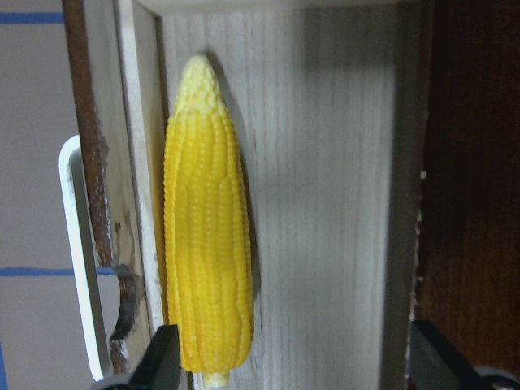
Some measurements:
the white handle depth:
21.1cm
the white handle left/right of gripper:
Left
